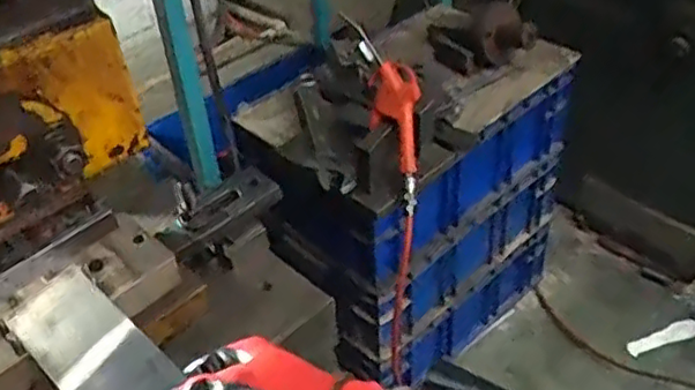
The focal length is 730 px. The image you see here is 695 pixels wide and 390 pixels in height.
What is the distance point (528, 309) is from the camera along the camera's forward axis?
151.6 cm

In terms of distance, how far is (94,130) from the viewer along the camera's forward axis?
0.431 metres

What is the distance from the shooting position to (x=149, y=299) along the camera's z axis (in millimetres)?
571

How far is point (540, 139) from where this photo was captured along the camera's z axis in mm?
1318

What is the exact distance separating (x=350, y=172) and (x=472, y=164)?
21.7 centimetres

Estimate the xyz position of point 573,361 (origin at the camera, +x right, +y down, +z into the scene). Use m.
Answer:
(0.449, 0.332, 1.452)

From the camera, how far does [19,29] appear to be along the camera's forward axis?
37.1 cm

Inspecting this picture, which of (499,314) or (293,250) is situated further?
(499,314)

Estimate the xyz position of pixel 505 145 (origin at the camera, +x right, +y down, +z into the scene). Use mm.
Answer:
(266, -83, 1231)

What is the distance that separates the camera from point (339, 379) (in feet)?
1.398

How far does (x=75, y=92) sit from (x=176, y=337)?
235 mm

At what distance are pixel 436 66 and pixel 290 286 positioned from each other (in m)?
0.715

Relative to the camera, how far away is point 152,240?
0.598 m

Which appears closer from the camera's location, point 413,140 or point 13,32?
point 13,32

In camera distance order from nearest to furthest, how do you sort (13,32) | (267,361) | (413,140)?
(13,32) < (267,361) < (413,140)

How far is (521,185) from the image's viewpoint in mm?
1333

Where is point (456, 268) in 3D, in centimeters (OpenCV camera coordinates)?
(19.2, 12.9, 128.6)

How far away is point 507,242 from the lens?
139.8 cm

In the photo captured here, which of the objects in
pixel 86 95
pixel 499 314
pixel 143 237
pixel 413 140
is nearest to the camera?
pixel 86 95

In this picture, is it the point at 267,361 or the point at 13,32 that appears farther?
the point at 267,361

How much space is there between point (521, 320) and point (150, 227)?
3.439ft

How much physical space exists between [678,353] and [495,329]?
34.0cm

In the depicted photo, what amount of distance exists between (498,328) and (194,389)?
1139mm
